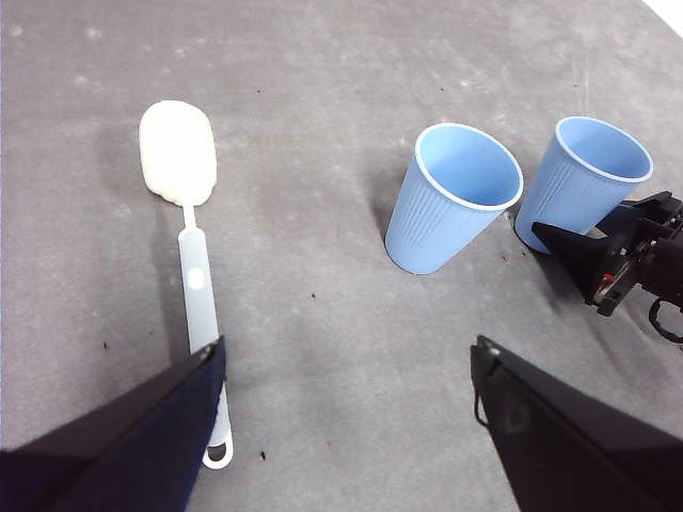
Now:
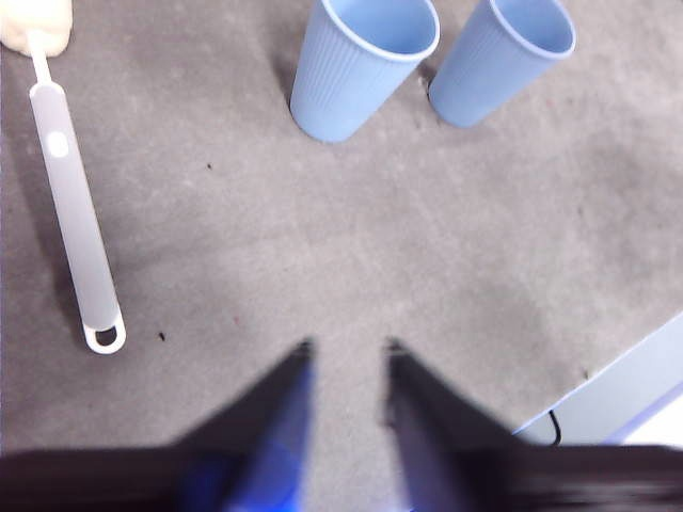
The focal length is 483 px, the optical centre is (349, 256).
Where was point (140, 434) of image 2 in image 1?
out of view
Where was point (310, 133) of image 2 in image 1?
[402, 266]
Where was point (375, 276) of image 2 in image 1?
[463, 407]
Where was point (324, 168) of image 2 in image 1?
[415, 297]
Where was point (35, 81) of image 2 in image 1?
[183, 227]
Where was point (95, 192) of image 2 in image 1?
[219, 318]
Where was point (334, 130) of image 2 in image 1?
[425, 264]
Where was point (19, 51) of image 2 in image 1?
[173, 202]
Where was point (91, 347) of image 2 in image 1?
[203, 461]
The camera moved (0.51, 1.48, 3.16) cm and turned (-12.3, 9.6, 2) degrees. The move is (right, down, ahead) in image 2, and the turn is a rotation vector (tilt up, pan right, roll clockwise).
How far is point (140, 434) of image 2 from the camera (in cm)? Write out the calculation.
In image 1: out of view, so can't triangulate
Estimated depth ~ 25.6 cm
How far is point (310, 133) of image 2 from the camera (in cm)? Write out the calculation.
In image 1: (402, 266)
Lens distortion: small
With the camera's turn undone = (402, 266) rotated by (12.3, -9.6, -2) degrees = (319, 161)
Shift in y = 161 - 133 = 28 px
Pixels from centre = 161 - 256 = -95 px
Depth = (focal length * move down - pixels from centre * move ahead) / shift = (483 * 1.48 - (-95) * 3.16) / 28 = (714.84 - (-300.2)) / 28 = 1015.04 / 28 = 36.3 cm
